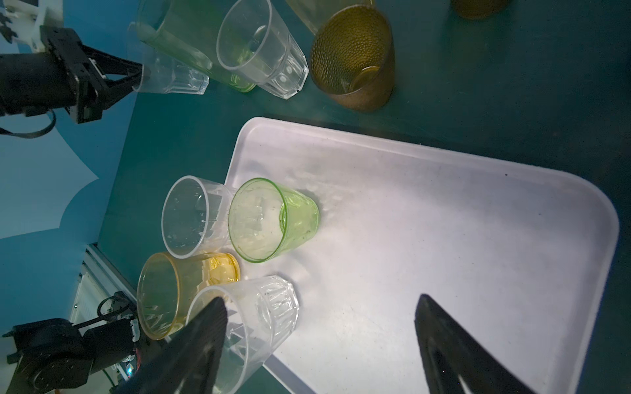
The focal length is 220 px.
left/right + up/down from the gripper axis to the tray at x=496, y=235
15.0cm to the right / 2.9cm down
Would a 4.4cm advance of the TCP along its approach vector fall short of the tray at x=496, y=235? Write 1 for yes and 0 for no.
1
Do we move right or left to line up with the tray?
Right
